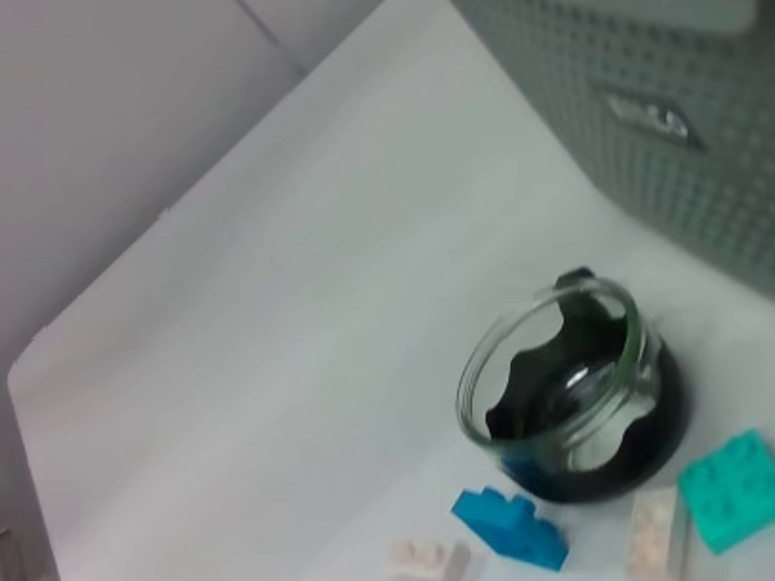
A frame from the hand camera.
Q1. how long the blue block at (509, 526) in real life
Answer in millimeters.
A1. 39 millimeters

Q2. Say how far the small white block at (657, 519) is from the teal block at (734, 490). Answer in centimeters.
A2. 2.8 centimeters

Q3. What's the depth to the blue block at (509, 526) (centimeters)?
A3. 39.8 centimeters

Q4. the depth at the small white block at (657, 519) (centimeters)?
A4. 38.5 centimeters

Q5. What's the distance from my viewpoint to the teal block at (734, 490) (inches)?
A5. 14.8 inches

